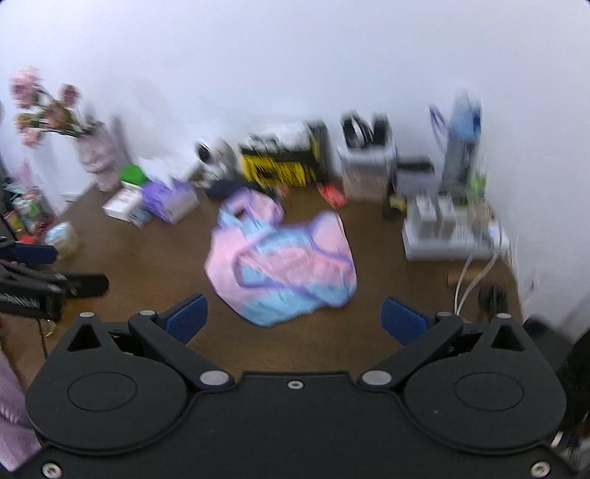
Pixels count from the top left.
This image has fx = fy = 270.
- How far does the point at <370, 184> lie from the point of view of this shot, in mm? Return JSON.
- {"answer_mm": 572}
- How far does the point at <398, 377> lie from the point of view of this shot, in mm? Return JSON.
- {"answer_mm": 58}
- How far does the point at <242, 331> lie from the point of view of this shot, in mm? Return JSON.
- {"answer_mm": 402}
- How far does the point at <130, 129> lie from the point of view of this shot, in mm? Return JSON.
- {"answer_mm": 799}
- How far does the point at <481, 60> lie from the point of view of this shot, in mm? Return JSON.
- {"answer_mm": 394}
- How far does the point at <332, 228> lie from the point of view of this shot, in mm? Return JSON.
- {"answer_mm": 538}
